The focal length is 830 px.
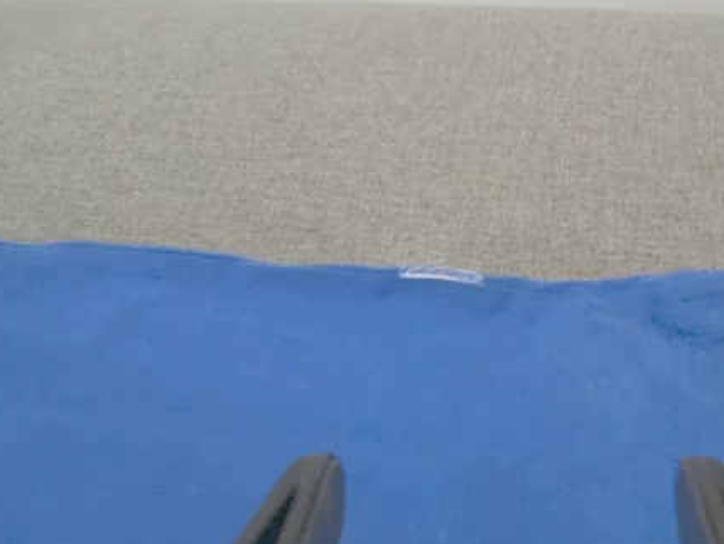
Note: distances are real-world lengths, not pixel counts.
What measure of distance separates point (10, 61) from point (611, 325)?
31.3cm

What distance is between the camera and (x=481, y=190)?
11.44 inches

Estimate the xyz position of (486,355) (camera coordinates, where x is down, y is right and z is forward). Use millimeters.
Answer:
(23, 34, 230)

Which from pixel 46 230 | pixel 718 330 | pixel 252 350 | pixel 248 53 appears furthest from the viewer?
pixel 248 53

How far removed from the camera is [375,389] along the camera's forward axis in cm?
22.9

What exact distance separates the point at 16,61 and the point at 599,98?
26.1 cm

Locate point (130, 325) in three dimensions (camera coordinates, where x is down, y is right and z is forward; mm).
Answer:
(17, -67, 265)

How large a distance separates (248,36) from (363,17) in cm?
5.3

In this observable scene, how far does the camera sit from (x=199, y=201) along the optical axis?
310mm

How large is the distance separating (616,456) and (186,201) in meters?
0.179

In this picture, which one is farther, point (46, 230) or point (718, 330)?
point (46, 230)

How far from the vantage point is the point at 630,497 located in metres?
0.189

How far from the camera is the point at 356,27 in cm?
40.9

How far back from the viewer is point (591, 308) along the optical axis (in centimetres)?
23.5

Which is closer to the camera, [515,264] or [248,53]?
[515,264]

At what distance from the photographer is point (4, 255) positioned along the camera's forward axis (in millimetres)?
293

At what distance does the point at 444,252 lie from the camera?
27.0cm

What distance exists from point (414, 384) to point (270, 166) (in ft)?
0.403

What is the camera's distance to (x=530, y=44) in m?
0.369

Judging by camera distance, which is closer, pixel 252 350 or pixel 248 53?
pixel 252 350

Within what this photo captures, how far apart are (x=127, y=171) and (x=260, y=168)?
0.049 m

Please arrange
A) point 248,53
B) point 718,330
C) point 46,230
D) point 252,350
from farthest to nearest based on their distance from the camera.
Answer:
point 248,53 → point 46,230 → point 252,350 → point 718,330

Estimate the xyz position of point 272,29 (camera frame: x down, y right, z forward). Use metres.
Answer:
(-0.107, -0.037, 0.417)
